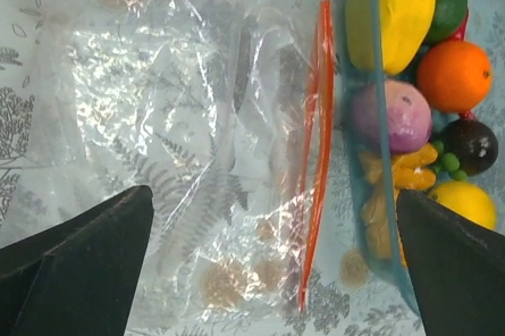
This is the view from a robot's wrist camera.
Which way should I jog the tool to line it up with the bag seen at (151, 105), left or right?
Left
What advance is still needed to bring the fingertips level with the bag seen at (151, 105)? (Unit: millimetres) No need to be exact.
143 mm
